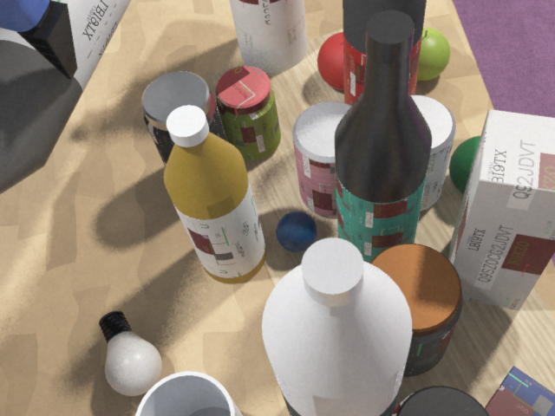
> Does the box near 507,211 fall at a range of less than 100 centimetres from the camera?
yep
> What's the depth of the bottle near 213,198 in this frame?
50.9 centimetres
> Report the depth value at the jar near 248,112.
64.6 centimetres
> The spot at pixel 227,396 or the spot at pixel 331,118: which one is nearer the camera?
the spot at pixel 227,396
> distance camera the spot at pixel 164,207
70.2 centimetres
> Looking from the camera, how much further away is the spot at pixel 291,2 than the spot at pixel 235,267?
9.6 centimetres
> Report the depth value at the spot at pixel 317,78.
77.6 centimetres
> Work out how far the spot at pixel 333,229 is from the camera's viewpoint.
66.5 centimetres
